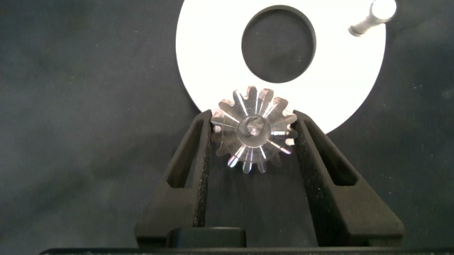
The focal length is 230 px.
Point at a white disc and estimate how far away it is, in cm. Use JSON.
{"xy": [327, 93], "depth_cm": 15.3}
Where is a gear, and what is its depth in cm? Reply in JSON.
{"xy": [251, 120], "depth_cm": 11.2}
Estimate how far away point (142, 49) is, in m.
0.165
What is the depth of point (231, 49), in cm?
15.5
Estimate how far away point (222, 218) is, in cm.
17.9
